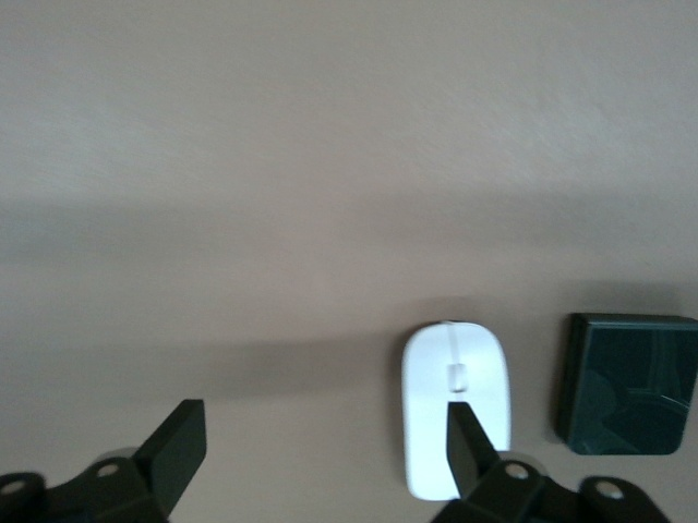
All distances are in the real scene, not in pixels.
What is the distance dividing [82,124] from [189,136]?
5.2 cm

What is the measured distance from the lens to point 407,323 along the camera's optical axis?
0.782 feet

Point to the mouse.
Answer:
[429,409]

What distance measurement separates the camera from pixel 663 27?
21.6cm

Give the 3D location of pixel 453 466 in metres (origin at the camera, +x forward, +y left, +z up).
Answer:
(0.142, -0.034, -0.068)

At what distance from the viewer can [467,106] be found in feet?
0.712

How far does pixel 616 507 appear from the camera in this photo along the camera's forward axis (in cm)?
9.2

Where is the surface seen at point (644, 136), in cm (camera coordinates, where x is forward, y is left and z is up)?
(22.6, -15.7, 7.0)

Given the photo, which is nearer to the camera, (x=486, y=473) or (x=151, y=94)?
(x=486, y=473)

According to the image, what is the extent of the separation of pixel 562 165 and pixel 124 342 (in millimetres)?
257

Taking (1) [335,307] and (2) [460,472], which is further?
(1) [335,307]

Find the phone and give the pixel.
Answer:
(627, 384)

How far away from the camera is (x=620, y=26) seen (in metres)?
0.214

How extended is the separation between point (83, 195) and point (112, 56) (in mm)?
70

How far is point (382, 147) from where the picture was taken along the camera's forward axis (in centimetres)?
21.9

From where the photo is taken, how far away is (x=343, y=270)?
23.0 cm

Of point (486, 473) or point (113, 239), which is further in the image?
point (113, 239)

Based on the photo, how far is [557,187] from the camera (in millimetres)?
228

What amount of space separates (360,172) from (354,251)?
4.2cm
